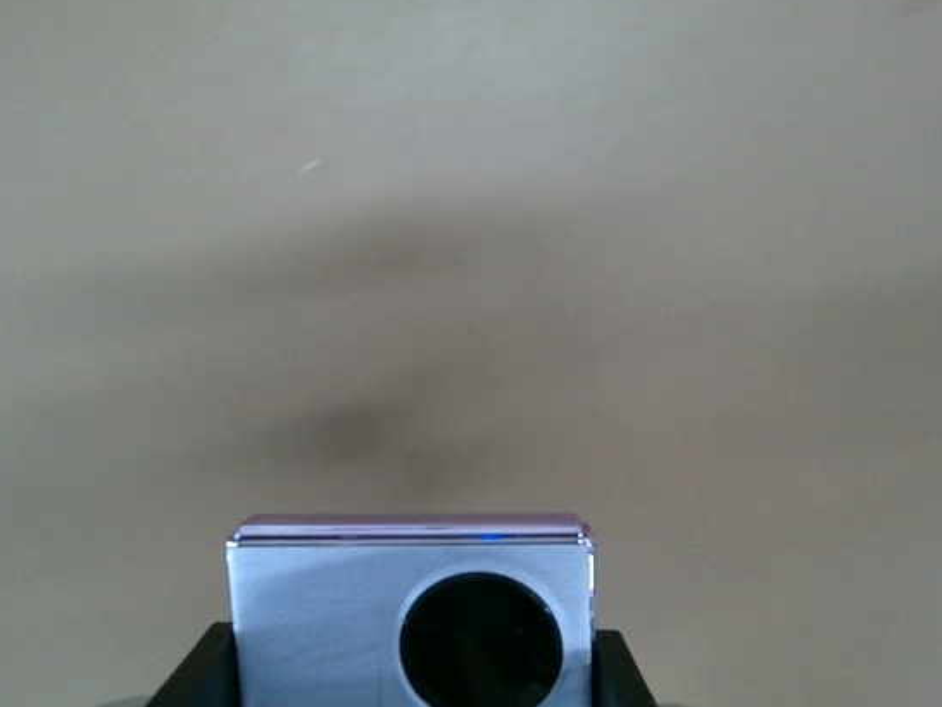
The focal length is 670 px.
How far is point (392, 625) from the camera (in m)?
0.134
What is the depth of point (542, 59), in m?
0.286
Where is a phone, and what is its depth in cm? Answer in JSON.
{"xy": [413, 647], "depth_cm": 13.2}
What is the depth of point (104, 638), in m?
0.374
